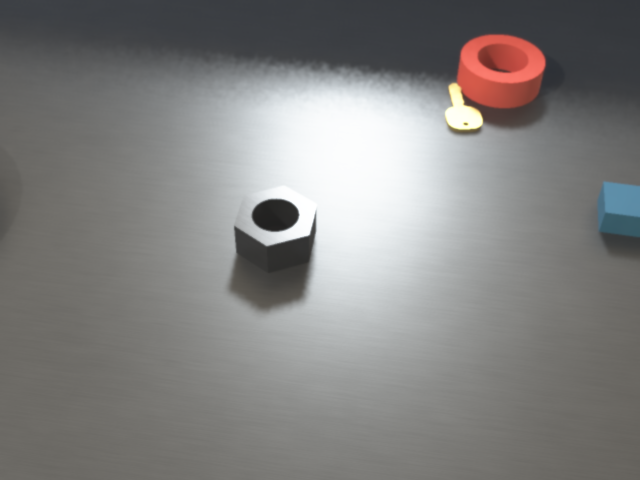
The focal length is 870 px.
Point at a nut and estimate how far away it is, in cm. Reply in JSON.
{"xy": [271, 214], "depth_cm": 46.0}
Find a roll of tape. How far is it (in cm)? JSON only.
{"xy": [505, 59], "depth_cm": 56.4}
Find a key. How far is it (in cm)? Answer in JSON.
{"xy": [461, 113], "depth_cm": 53.2}
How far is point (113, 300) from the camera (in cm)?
43.0
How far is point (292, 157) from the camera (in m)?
0.51
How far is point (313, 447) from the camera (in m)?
0.37
